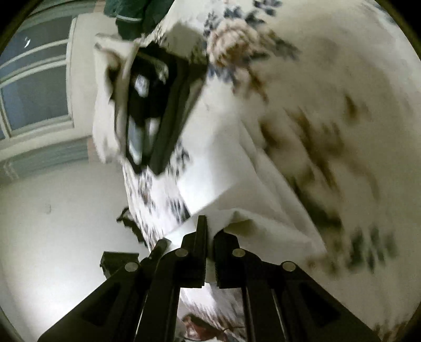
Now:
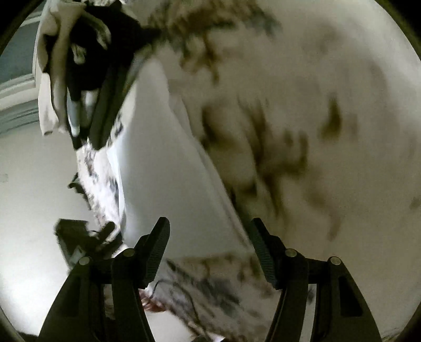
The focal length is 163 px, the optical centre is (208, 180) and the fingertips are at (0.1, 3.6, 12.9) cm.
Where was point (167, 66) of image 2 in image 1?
[222, 95]
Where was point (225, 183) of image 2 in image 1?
[287, 179]
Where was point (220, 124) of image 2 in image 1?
[276, 132]
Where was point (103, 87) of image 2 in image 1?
[164, 116]
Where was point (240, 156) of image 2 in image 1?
[296, 152]
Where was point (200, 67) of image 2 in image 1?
[250, 92]
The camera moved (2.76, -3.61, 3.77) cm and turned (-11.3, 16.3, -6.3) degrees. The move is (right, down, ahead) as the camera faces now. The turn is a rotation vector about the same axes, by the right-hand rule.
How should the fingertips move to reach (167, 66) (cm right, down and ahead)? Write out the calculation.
Same point in image 1: (222, 95)
Lens distortion: too large to triangulate
Depth by eye ~ 16.0 cm
Right of the camera ~ -5.1 cm
Down from the camera ~ -14.0 cm
Offset = (right, down, depth) - fingertips = (-5.1, -14.0, 16.0) - (0.1, 3.6, 12.9) = (-5.2, -17.6, 3.1) cm
Between the fingers? no
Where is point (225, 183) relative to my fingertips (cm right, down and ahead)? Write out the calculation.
Same point in image 1: (287, 179)
Lens distortion: small
Without the rotation = (287, 179) rotated by (11.3, -16.3, 6.3) degrees = (238, 153)
Shift in y = 153 - 183 = -30 px
Pixels from centre = 153 - 180 = -27 px
Depth = (focal length * move down - pixels from centre * move ahead) / shift = (163 * (-3.61) - (-27) * 3.77) / (-30) = (-588.43 - (-101.79)) / (-30) = -486.64 / (-30) = 16.2 cm
Right of the camera = (x - centre x) * depth / focal length = (225 - 208) * 16.2 / 163 = 1.7 cm
Down from the camera = (y - centre y) * depth / focal length = (183 - 180) * 16.2 / 163 = 0.3 cm
Offset = (right, down, depth) - fingertips = (1.7, 0.3, 16.2) - (0.1, 3.6, 12.9) = (1.6, -3.3, 3.3) cm
Between the fingers? no
